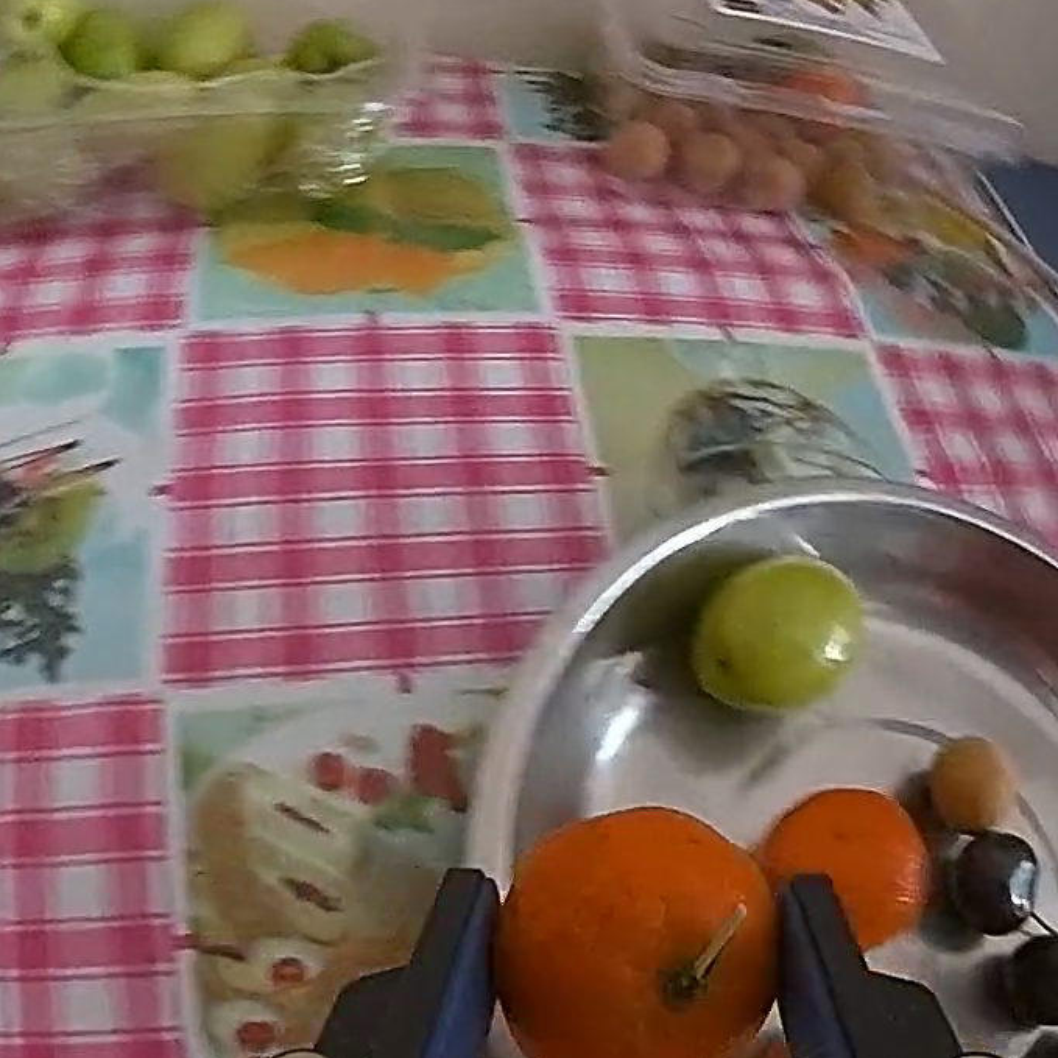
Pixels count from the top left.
(1) Is the breadth of the green fruit at (778, 633) smaller than 30 millimeters? Yes or no?
Solution: no
(2) Taking depth into account, what's the distance between the steel bowl at (985, 639) and the green fruit at (778, 633)?
Solution: 91 millimeters
